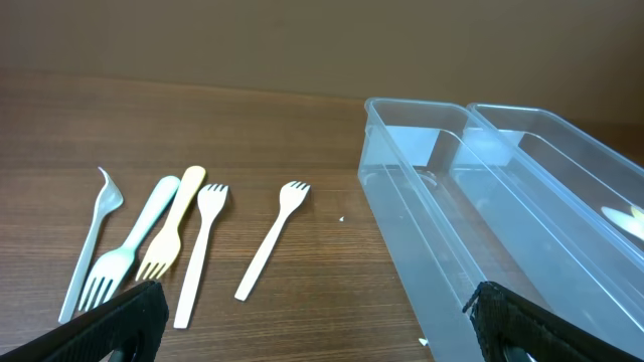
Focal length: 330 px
tool tip to the containers near (473, 221) along axis	25 centimetres
L/R offset from the fingertips to the containers near (473, 221)	right by 18 centimetres
finger-to-forks near (172, 241) gap	23 centimetres
